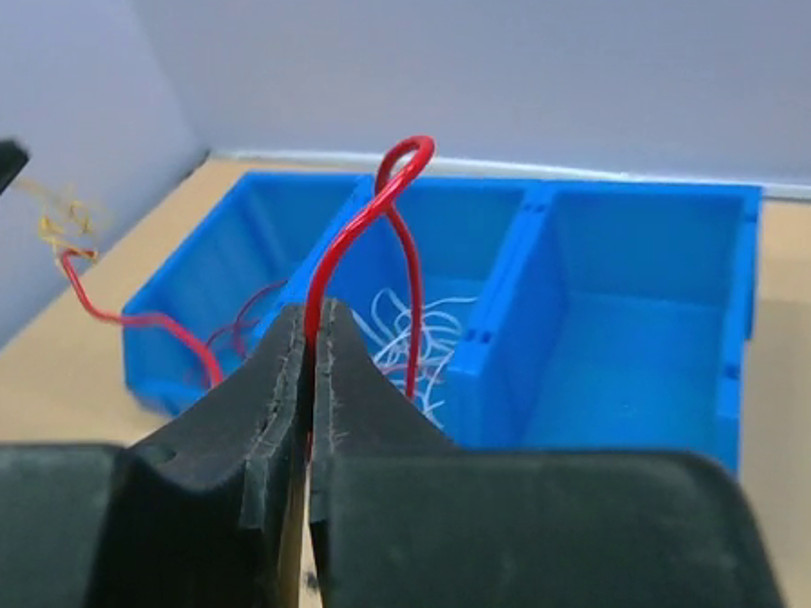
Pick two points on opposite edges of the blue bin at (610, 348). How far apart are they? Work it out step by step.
Real size ~ 14.9 cm
Edges: (492, 305), (750, 330)
Size in pixels = sqrt((750 - 492)**2 + (330 - 305)**2) = 259 px
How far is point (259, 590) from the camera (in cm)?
6.0
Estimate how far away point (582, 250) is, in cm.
57.3
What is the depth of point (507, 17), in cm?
68.6
